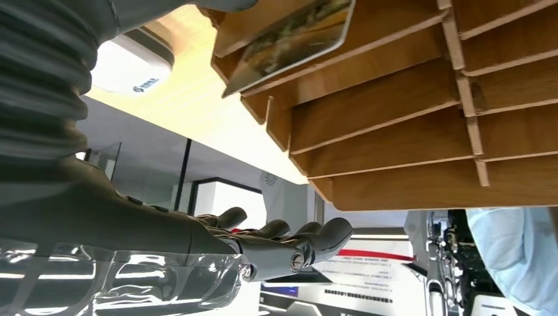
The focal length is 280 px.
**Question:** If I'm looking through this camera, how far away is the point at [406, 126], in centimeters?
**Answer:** Looks like 16.8 centimeters.

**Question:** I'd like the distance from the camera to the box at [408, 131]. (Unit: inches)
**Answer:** Estimated at 6.5 inches.

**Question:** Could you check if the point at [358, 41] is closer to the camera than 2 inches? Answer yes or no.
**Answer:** no

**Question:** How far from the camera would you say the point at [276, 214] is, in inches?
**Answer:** Maybe 59.1 inches.

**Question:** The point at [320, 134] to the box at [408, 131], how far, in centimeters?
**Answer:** Straight line: 5.2 centimeters.

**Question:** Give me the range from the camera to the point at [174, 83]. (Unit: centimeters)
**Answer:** About 31.5 centimeters from the camera.

